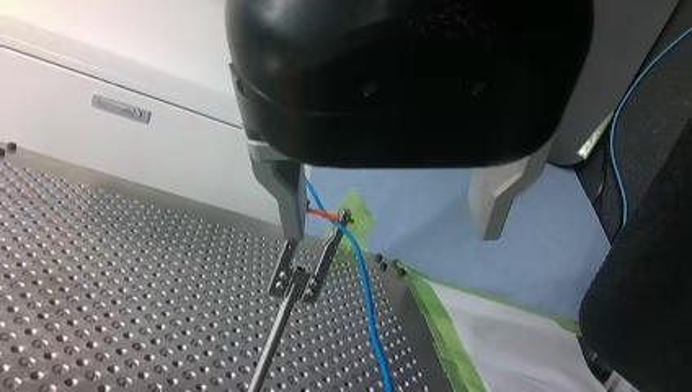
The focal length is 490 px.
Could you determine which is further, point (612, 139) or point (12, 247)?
point (612, 139)

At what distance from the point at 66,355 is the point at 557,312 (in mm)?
805

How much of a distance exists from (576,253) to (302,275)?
2.884ft

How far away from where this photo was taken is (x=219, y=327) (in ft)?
1.407

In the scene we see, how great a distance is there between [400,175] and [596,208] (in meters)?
0.454

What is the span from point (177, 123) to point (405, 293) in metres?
0.682

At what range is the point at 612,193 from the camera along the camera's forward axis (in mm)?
1102

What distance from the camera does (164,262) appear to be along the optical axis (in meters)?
0.496

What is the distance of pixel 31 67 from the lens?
100.0 cm

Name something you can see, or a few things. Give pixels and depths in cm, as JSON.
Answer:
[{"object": "small forked metal clip", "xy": [315, 278], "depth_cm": 30.1}]

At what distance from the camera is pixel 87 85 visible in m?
1.027

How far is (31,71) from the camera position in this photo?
1.001 m

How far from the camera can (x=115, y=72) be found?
1.078 metres

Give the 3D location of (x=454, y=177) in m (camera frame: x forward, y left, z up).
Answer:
(1.129, -0.234, 0.078)

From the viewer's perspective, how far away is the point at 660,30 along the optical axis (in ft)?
3.673

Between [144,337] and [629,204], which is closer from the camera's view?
[144,337]

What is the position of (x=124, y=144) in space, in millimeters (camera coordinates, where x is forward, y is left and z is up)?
(1073, 489, 144)

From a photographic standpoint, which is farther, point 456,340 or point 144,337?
point 456,340
